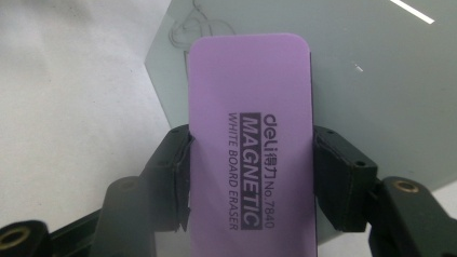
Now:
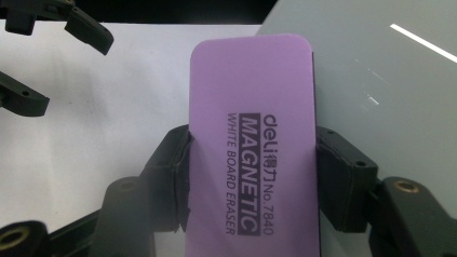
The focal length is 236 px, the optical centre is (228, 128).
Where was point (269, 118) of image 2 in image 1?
moved
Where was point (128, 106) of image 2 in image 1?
[109, 14]
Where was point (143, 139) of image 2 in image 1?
[124, 39]
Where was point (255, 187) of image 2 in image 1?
moved
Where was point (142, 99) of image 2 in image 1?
[122, 10]
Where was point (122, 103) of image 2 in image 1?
[104, 11]
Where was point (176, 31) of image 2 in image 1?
out of view
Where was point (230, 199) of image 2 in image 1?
moved
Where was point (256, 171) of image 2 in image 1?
moved
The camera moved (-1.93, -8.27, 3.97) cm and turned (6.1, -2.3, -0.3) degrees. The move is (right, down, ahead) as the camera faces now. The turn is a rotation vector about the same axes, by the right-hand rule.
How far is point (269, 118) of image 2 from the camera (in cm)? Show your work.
Same point in image 1: it moved, so can't triangulate
Depth by eye ≈ 7.8 cm
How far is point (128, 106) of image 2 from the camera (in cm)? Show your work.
Same point in image 1: (109, 14)
Lens distortion: small
Corrected for the turn = (109, 14) rotated by (-6.1, 2.3, 0.3) degrees = (126, 45)
Disparity in y = 45 - 106 = -61 px
Pixels from centre = 45 - 128 = -83 px
Depth = (focal length * move down - pixels from centre * move ahead) / disparity = (236 * (-8.27) - (-83) * 3.97) / (-61) = (-1951.72 - (-329.51)) / (-61) = -1622.21 / (-61) = 26.6 cm
